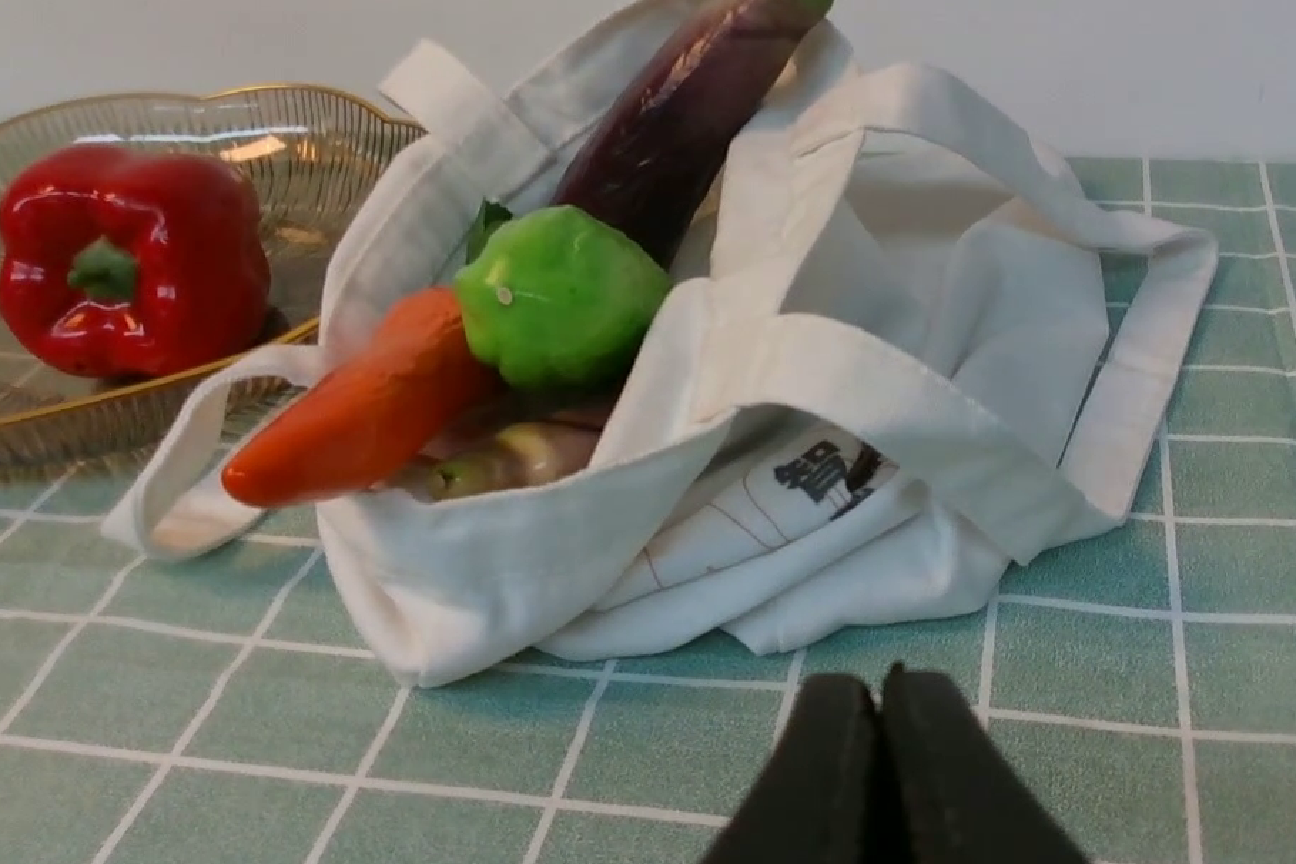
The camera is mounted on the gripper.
Tell me how wide the carrot seen at (361,422) is. 0.029 m.
Range to the bag seen at (868,441)? 0.290 m.
